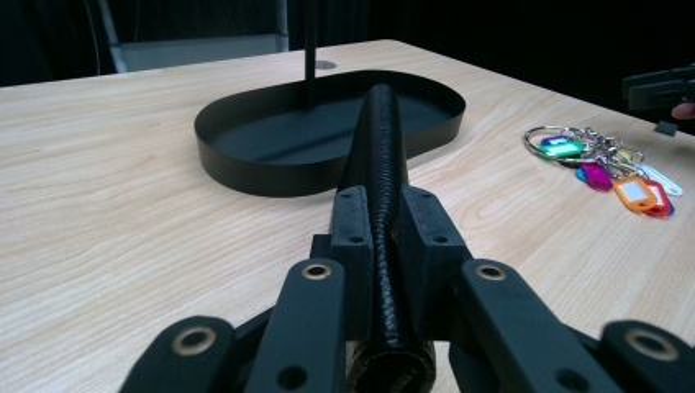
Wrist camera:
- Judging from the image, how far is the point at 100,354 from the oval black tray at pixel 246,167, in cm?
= 14.3
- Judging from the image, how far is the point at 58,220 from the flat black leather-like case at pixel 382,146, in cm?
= 22.4
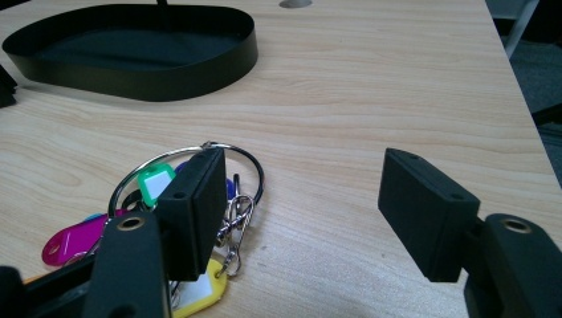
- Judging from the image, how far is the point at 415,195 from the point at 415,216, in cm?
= 0.6
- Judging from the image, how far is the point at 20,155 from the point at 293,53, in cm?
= 25.2
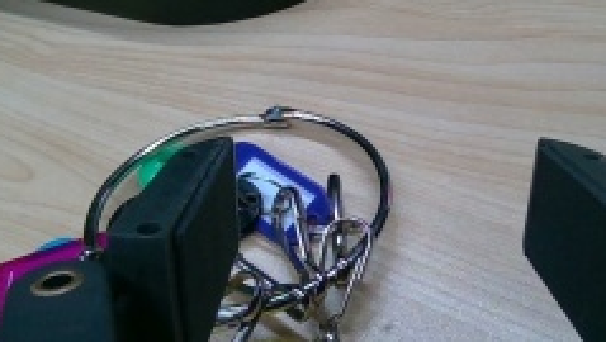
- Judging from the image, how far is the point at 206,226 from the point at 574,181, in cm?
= 5.7
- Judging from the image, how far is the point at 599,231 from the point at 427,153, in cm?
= 10.0
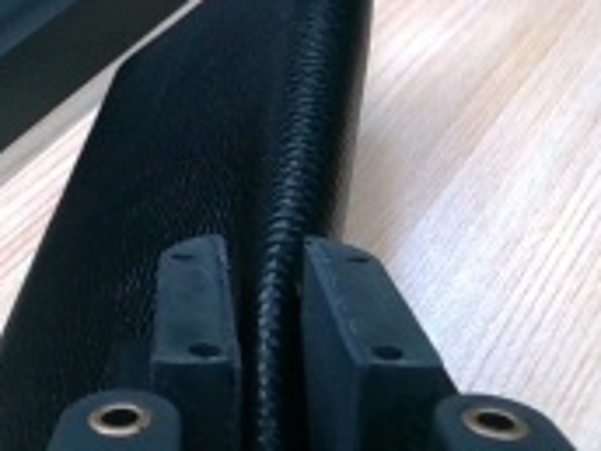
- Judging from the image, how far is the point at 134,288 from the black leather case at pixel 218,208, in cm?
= 2.5
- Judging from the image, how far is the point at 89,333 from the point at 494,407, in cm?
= 9.3
